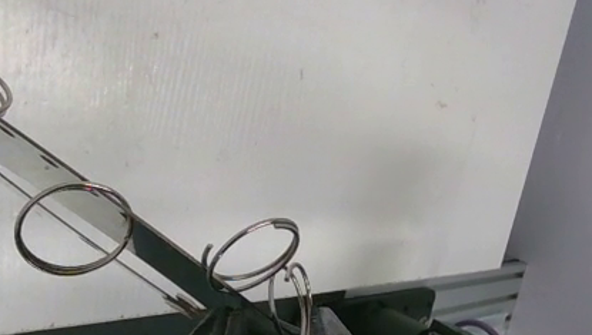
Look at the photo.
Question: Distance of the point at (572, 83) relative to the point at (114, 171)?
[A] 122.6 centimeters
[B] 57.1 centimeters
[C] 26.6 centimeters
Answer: B

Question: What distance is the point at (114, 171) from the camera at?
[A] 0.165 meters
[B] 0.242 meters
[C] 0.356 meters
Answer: C

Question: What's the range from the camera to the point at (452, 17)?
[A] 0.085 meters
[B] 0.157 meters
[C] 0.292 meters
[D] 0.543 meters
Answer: D

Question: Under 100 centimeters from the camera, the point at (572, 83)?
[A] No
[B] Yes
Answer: B

